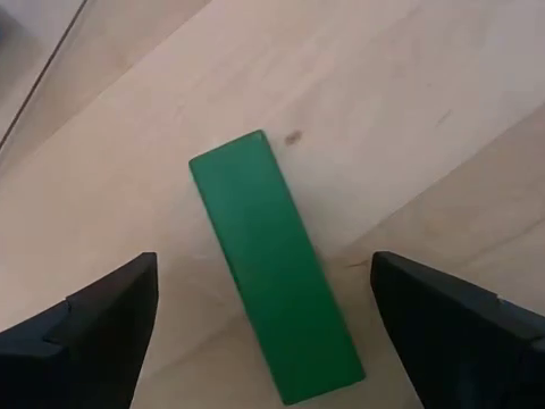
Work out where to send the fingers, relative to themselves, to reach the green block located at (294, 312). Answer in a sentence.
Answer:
Expressed in the hand's own frame, the displacement to the green block is 0.009 m to the right, 0.010 m down and 0.007 m back.
